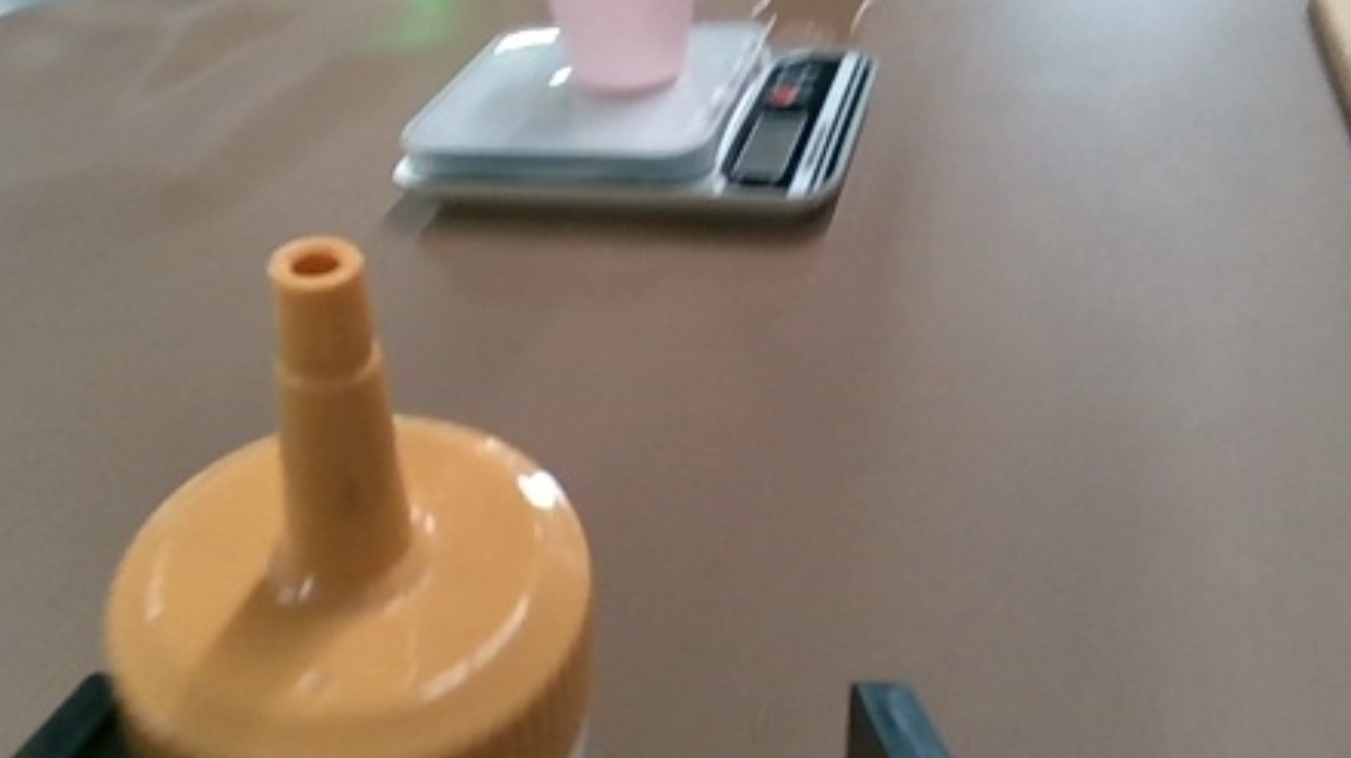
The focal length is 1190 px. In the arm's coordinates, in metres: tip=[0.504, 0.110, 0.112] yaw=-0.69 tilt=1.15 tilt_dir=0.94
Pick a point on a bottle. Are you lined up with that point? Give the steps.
Bottle: pixel (366, 667)
Where the gripper would land if it went straight down: below the picture
Offset right in the picture ≈ 0.000 m
Offset up in the picture ≈ -0.040 m (measured in the arm's xy plane; from this camera angle, the point appears above the landing spot)
Picture right, in the arm's axes = (cos(yaw), sin(yaw)) = (cos(-0.69), sin(-0.69)) = (0.771, -0.637)
Picture up, in the arm's axes = (-sin(yaw), cos(yaw)) = (0.637, 0.771)
Move = offset right × picture right + offset up × picture up = 0.000 × (0.771, -0.637) + (-0.040) × (0.637, 0.771) = (-0.025, -0.031) m
Target = tip + move = (0.504, 0.110) + (-0.025, -0.031) = (0.479, 0.079) m
Length of the move = √((-0.025)² + (-0.031)²) = 0.040 m
Lined up (within 0.02 m)? 0.040 ≥ 0.02, so no
